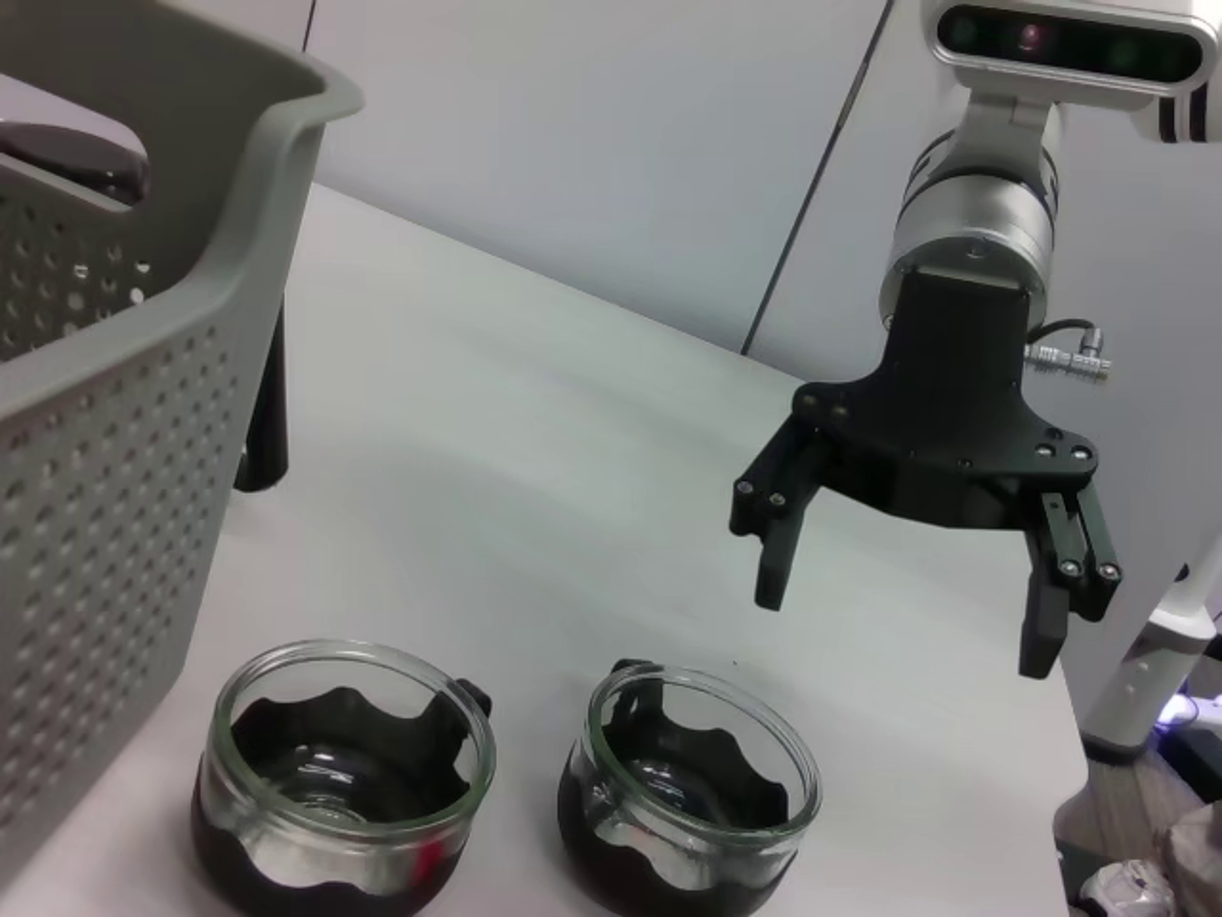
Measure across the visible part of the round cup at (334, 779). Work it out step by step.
True size ≈ 7.4 cm
Edge pixels: (197, 779), (491, 779)
Apparent size = 491 − 197 = 294 px
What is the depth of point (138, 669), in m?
0.310
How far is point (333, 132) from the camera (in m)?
0.879
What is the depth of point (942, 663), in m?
0.548
